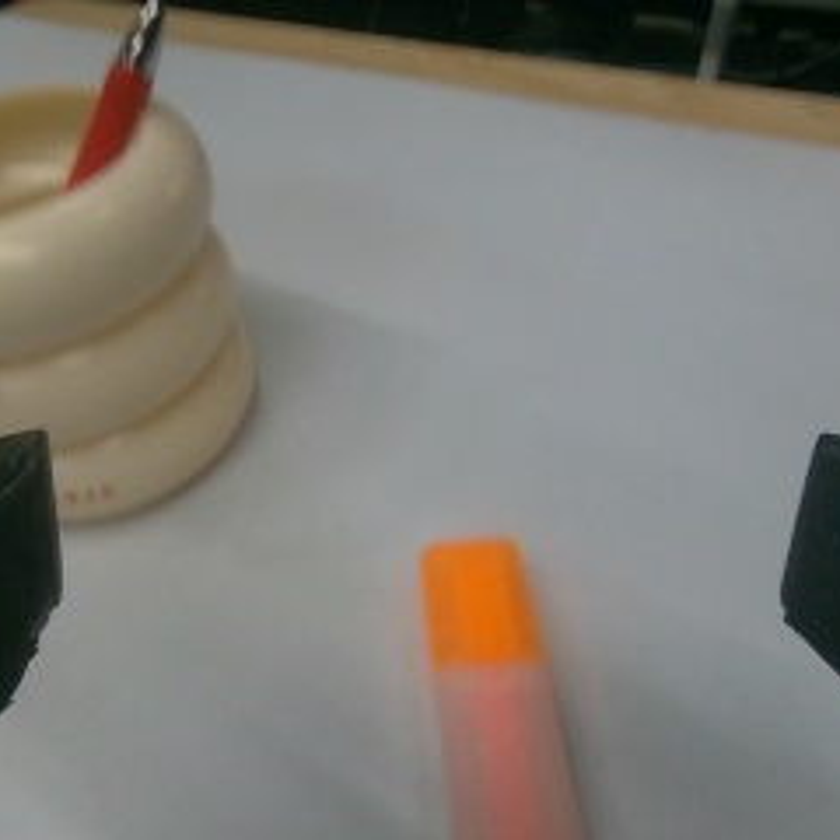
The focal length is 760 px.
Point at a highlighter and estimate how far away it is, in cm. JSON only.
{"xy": [509, 785], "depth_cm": 15.5}
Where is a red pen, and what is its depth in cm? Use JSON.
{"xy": [134, 68], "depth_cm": 18.7}
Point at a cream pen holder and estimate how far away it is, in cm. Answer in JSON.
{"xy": [40, 292], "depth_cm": 16.9}
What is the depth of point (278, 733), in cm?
18.3
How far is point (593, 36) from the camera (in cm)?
174.5
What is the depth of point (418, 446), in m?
0.241
